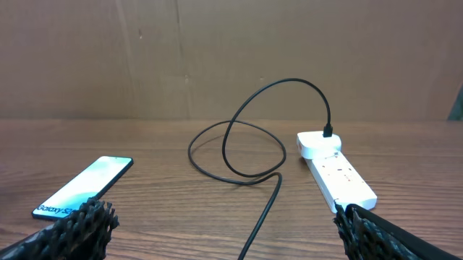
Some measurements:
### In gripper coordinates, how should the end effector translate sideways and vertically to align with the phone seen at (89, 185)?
23.6cm left, 17.6cm down

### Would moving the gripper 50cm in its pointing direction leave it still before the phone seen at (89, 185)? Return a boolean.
false

